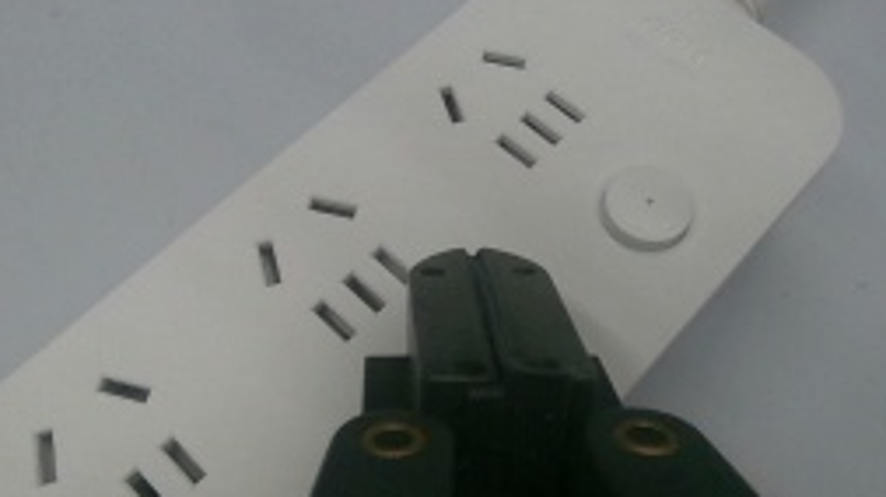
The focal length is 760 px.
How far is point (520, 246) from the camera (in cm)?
12.0
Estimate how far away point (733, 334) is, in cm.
14.7
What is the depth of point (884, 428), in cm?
13.9
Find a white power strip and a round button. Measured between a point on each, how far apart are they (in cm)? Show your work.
White power strip: at (597, 131), depth ≈ 12.9 cm
Round button: at (649, 201), depth ≈ 12.2 cm
Offset in the image plane ≈ 1.4 cm
Depth offset = 12.9 − 12.2 = 0.7 cm
Distance = √(offset in the image plane² + depth offset²) = √(1.4² + 0.7²) = 1.6 cm
